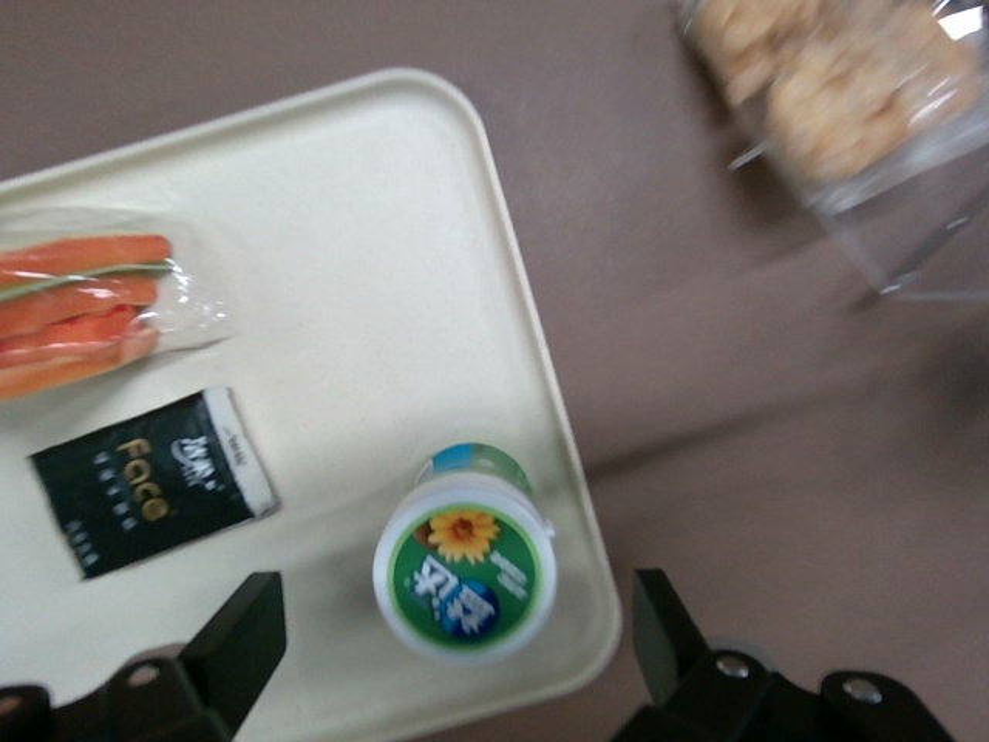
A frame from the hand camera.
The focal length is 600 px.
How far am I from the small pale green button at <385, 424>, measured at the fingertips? I don't see a small pale green button.
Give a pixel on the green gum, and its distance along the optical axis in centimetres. <464, 569>, 17.4 cm
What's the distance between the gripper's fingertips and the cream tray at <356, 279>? 14.2 cm
